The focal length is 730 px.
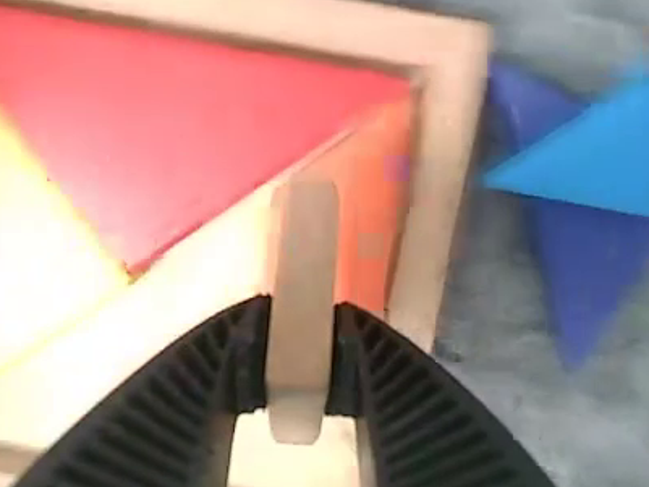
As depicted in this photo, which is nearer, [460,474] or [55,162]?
[460,474]

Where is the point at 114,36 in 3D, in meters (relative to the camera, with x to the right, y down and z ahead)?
(-0.040, -0.040, 0.140)

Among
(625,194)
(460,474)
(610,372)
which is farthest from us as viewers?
(610,372)

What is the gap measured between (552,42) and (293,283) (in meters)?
0.073

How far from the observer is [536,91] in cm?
14.1

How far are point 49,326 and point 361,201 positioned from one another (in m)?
0.071

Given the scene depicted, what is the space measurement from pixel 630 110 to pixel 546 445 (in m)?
0.075

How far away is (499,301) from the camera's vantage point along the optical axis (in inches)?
6.11

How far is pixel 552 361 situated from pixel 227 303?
7.1 centimetres

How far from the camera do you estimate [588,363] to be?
157 millimetres

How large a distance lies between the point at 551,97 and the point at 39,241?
0.107 meters

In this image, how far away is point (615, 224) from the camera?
5.65 inches

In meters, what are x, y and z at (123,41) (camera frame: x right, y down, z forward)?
(-0.039, -0.039, 0.140)

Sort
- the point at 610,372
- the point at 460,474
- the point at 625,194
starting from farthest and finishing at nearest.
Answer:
the point at 610,372 > the point at 625,194 > the point at 460,474

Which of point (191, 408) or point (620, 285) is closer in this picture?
point (191, 408)

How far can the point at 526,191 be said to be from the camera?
136 millimetres

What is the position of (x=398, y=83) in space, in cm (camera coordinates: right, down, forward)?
(1.4, -3.1, 13.8)

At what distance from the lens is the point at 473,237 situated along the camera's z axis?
0.501 feet

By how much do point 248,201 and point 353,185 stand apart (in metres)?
0.021

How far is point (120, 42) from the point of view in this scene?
0.460 ft

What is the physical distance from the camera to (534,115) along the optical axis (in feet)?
0.462

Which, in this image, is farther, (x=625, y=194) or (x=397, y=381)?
(x=625, y=194)

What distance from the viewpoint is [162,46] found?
0.140 m
